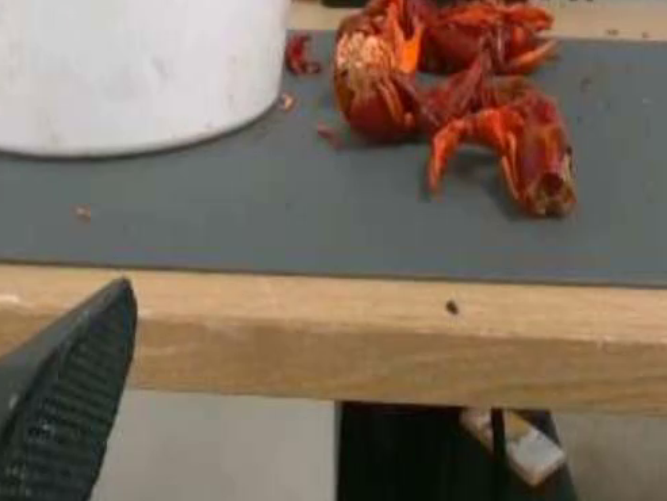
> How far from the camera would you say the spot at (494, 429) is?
Around 1246 millimeters.
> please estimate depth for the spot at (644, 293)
Around 223 millimeters.
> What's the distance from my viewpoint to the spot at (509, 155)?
Around 282 millimeters.
